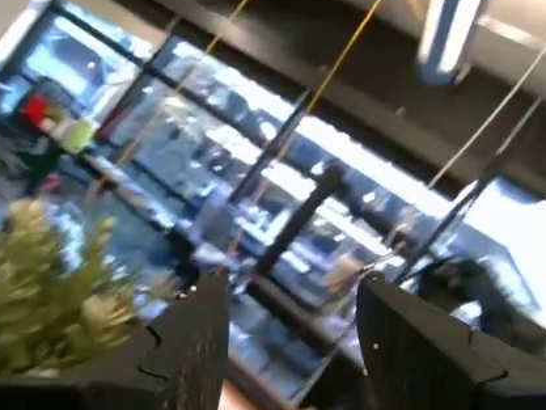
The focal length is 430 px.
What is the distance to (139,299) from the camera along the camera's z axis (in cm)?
19.2

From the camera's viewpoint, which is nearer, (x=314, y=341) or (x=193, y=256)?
(x=314, y=341)

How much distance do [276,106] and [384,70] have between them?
39.19 inches

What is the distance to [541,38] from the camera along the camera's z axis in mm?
3102

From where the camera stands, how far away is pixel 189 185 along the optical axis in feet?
13.177

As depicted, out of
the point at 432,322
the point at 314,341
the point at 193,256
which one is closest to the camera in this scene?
the point at 432,322

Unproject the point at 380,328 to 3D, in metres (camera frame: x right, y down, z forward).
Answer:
(0.023, 0.026, 0.091)

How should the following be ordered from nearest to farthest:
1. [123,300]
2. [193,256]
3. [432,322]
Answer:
[432,322] → [123,300] → [193,256]

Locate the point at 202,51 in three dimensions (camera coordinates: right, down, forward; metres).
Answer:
(-0.711, -1.520, 4.229)

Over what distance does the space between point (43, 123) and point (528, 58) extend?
11.327ft

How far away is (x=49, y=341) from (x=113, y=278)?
3.6cm

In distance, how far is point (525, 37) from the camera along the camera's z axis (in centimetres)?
315.8

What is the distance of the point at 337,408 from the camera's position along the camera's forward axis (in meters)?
0.748

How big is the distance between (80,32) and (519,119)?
4.311m

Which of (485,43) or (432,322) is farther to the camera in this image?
(485,43)

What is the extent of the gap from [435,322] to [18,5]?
544.3cm

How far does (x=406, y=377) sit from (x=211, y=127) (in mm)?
4124

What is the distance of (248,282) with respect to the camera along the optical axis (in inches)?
46.76

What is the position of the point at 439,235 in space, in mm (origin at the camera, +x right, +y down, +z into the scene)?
(1350, 250, 3561)

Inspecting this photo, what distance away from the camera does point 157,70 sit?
4.288 m

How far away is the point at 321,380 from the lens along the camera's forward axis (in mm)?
1046

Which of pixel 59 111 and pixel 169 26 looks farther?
pixel 169 26

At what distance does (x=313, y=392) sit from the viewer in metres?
1.042
